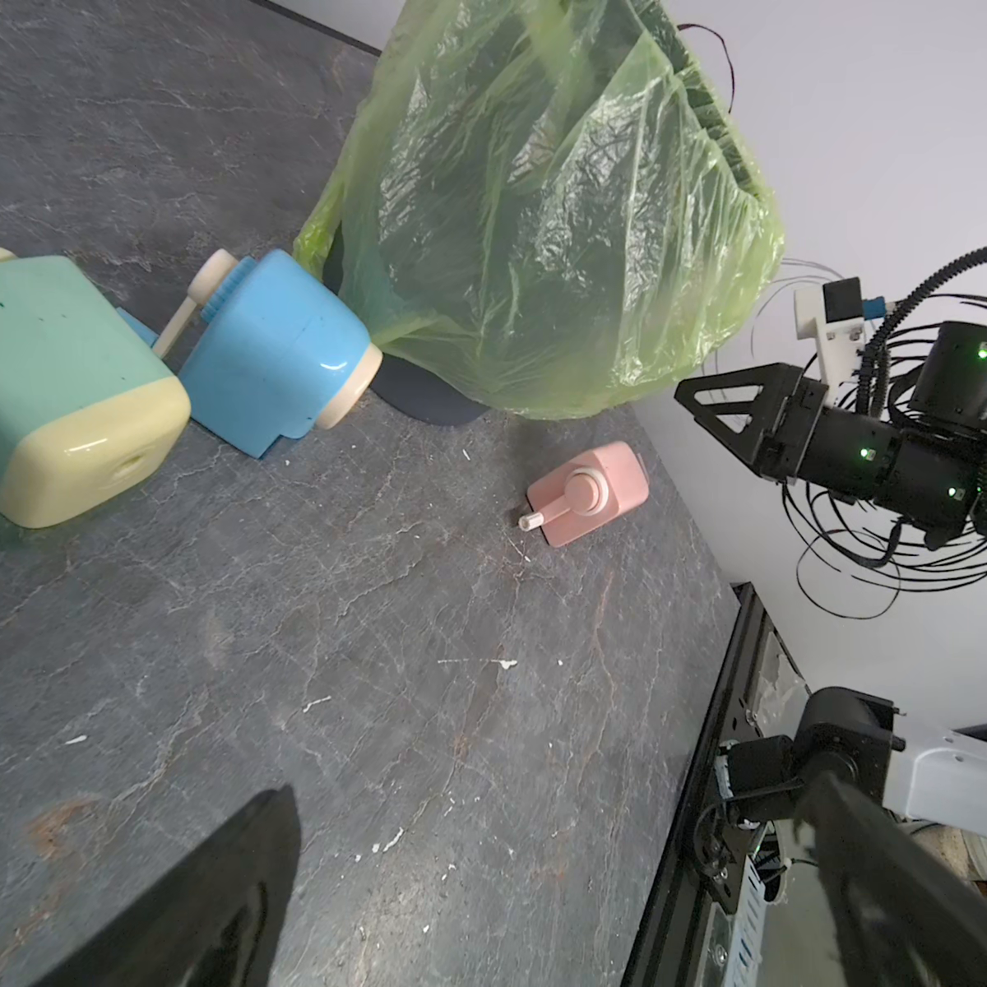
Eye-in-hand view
alignment offset from the gripper axis to the green-and-yellow sharpener seen at x=26, y=402 (meters): left: 0.155 / up: 0.039
forward reach from fingertips to the green-and-yellow sharpener seen at x=26, y=402 (meters): 0.095
camera range to the green bag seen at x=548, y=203 (meters): 0.223
the pink pencil sharpener seen at x=596, y=484 sideways correction (meters): right: 0.035
hand lateral shift for the green bag (meters): left: 0.001
